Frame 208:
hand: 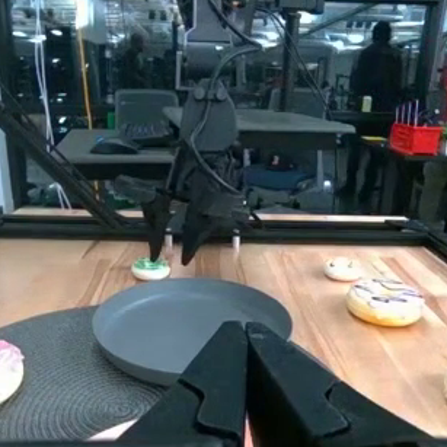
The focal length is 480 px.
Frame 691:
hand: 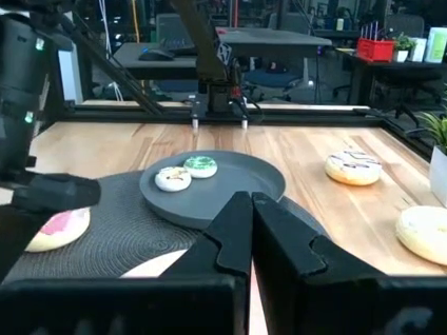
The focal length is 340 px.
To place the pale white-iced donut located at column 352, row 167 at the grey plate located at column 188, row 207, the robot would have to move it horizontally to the left in the image.
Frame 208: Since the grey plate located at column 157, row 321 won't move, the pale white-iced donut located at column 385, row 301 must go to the left in the image to meet it.
